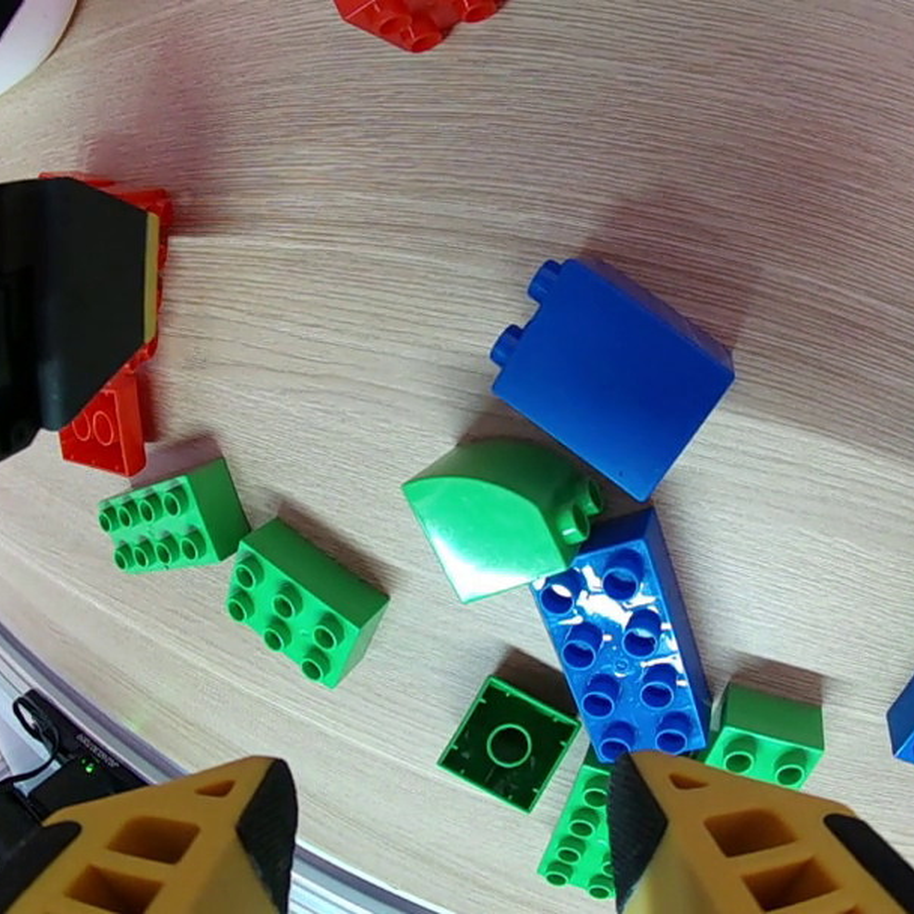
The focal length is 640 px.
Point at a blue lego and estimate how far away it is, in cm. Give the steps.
Position in the image: (608, 369)
Edge pixels: (534, 314), (694, 433)
Apparent size = sqrt((694 - 534)^2 + (433 - 314)^2) = 199 px
Real size: about 3.8 cm
Distance from the camera = focal length * real size / apparent size = 640 * 3.8 / 199 = 12.2 cm
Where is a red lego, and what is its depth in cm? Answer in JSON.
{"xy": [415, 26], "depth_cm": 12.1}
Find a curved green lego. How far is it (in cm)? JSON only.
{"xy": [504, 508], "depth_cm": 13.4}
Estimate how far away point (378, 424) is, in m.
0.18
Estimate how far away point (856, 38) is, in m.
0.09
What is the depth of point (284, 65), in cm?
15.3
